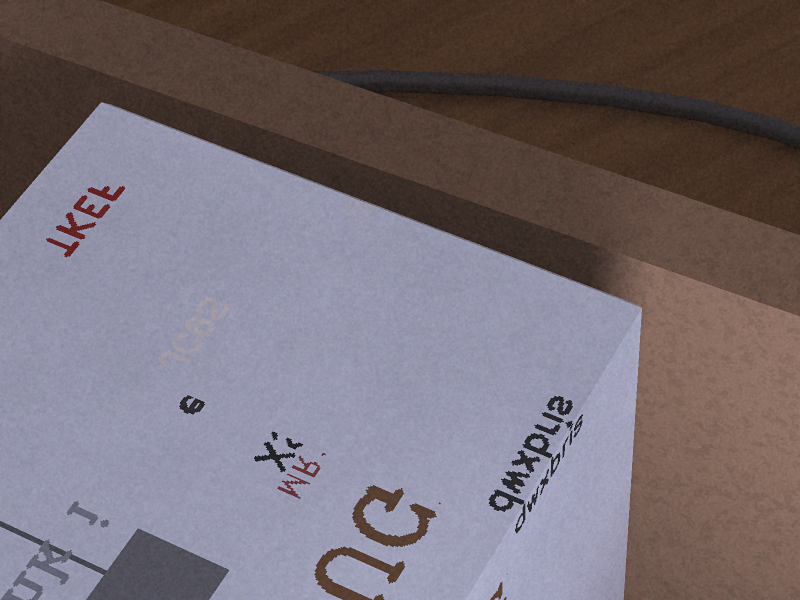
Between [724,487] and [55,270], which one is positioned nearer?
[55,270]

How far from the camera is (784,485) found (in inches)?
10.55

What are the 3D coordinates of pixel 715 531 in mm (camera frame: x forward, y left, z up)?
(280, -41, -30)

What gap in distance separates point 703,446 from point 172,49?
0.085 meters

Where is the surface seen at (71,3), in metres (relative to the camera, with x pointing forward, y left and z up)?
(0.291, 0.044, 0.040)

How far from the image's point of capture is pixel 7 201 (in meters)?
0.310

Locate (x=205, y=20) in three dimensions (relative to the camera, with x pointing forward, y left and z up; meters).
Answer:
(0.561, 0.050, 0.072)

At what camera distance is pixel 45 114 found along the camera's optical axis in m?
0.292

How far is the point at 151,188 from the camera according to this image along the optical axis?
0.241 m

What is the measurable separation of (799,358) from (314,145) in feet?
0.213

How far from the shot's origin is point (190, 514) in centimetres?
21.3

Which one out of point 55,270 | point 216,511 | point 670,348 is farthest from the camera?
point 670,348

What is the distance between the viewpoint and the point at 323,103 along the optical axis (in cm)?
27.5

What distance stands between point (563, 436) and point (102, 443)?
46mm

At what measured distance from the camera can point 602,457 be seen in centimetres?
23.5

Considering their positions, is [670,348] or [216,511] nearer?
[216,511]

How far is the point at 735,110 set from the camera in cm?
52.4

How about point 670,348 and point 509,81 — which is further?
point 509,81

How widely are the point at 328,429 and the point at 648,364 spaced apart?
0.060 m

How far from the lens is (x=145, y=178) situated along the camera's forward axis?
24.2cm

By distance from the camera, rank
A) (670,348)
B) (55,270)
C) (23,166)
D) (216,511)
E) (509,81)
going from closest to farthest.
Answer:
(216,511), (55,270), (670,348), (23,166), (509,81)

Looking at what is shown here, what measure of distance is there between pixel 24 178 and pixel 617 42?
0.274 m
